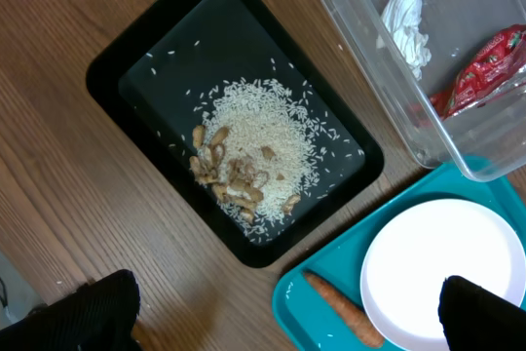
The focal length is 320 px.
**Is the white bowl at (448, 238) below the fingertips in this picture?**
no

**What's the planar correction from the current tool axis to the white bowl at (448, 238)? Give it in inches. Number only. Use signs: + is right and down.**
[+7.1, +5.9]

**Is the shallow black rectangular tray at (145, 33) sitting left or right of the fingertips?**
left

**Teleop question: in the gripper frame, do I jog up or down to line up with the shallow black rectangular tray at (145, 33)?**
up

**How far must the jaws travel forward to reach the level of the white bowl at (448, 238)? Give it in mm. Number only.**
220

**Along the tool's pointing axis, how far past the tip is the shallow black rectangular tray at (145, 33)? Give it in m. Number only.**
0.280

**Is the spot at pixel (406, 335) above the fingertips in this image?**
no

